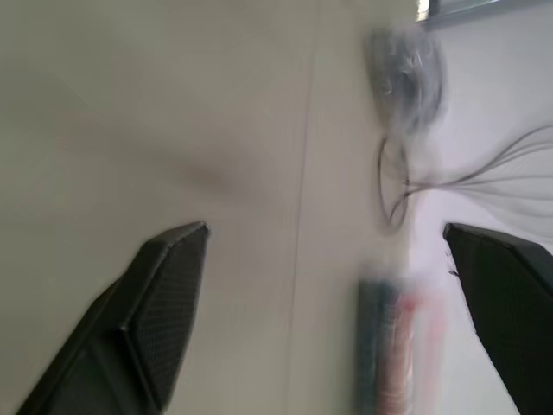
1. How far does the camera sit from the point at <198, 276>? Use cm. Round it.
9 centimeters
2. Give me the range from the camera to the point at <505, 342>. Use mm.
73 millimeters
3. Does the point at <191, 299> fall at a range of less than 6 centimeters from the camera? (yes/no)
no
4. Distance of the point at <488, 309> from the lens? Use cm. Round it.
8 centimeters
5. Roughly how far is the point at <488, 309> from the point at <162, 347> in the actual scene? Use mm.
73 millimeters
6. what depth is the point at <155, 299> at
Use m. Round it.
0.07 meters
